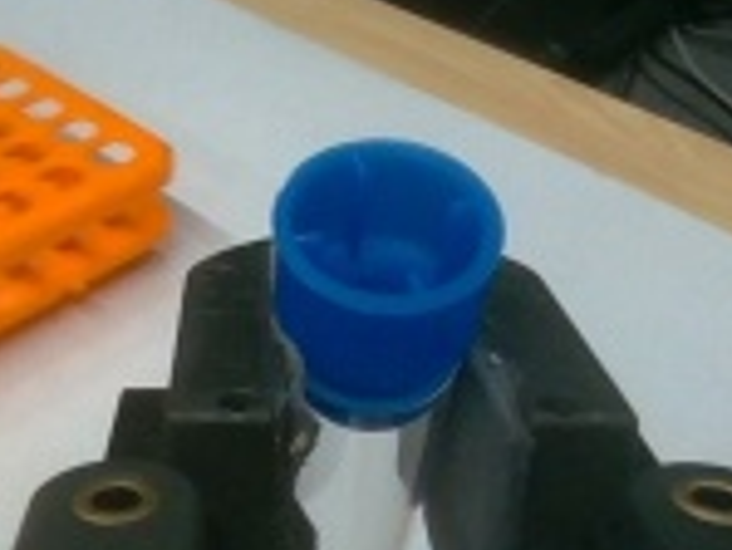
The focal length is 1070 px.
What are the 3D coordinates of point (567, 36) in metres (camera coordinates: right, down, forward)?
(0.310, -0.374, 1.719)

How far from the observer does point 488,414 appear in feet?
0.247

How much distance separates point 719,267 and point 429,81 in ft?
0.666

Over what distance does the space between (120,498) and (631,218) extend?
16.18 inches

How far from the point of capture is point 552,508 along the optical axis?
0.242ft

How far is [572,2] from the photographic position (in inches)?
65.95

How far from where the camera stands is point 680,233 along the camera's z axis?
44.8 cm

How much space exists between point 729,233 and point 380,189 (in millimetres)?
403

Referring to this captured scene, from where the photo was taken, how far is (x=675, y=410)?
0.369 meters

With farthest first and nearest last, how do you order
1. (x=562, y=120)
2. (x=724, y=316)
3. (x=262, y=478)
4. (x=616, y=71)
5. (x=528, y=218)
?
1. (x=616, y=71)
2. (x=562, y=120)
3. (x=528, y=218)
4. (x=724, y=316)
5. (x=262, y=478)

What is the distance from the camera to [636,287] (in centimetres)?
41.9

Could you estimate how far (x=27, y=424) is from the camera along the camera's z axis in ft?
1.115

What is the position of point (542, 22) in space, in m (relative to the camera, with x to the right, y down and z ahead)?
(0.268, -0.391, 1.691)

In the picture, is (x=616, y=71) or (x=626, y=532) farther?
(x=616, y=71)

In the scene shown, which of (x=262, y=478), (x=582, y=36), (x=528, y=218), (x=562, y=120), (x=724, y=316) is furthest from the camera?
(x=582, y=36)

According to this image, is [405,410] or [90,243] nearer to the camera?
[405,410]

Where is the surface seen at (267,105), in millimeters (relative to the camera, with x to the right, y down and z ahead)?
(-48, -81, 510)

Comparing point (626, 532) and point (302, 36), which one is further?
point (302, 36)

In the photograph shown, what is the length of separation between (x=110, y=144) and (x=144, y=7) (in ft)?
0.728

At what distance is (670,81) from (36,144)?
1648mm

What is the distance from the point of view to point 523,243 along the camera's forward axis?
1.435 feet

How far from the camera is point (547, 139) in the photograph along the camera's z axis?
0.536m

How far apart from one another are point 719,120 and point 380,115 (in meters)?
1.410
